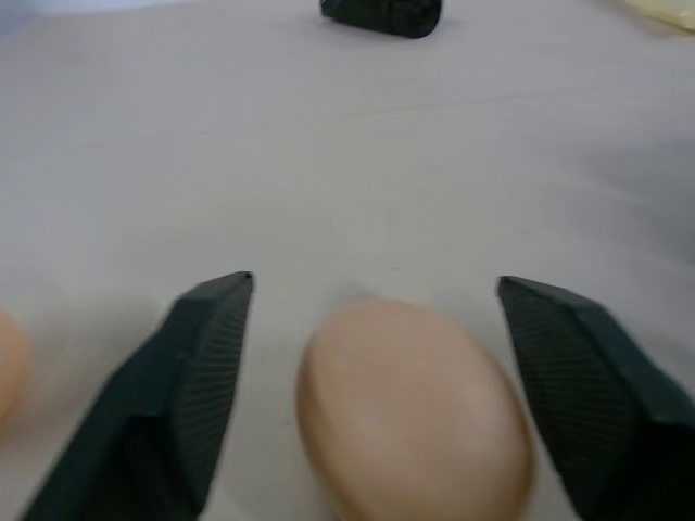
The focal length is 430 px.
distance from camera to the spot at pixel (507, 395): 8.6cm
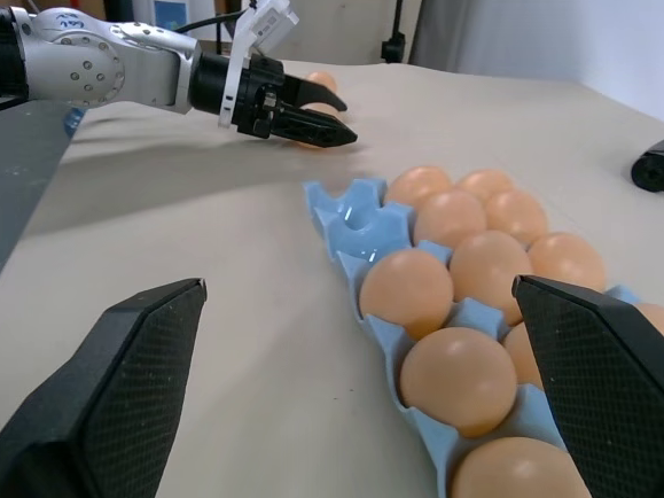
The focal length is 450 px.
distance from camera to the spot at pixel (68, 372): 6.3cm
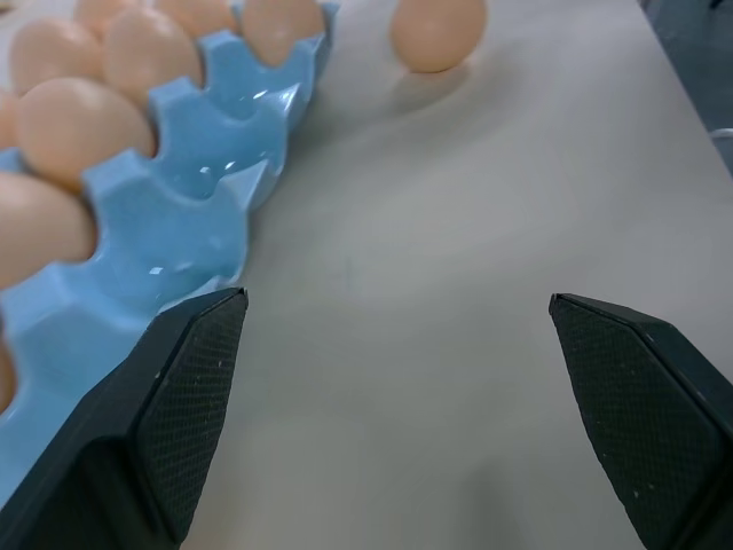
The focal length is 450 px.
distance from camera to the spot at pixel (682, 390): 6.2cm
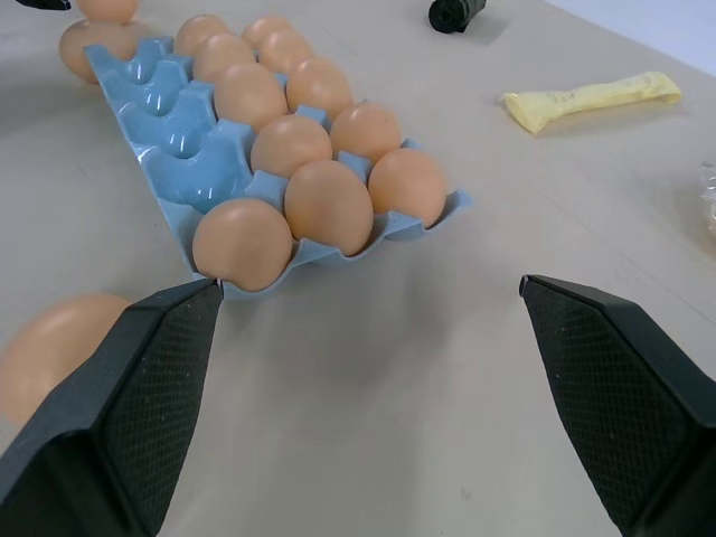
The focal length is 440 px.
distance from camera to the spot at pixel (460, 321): 19.5cm
